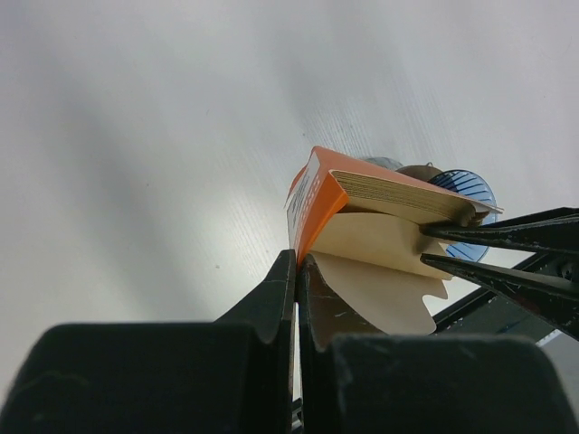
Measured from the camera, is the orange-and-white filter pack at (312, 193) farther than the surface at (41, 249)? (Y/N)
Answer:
N.
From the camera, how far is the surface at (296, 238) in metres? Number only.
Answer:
0.138
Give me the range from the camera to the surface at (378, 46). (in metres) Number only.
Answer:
0.424
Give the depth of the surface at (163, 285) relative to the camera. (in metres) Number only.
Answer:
0.409
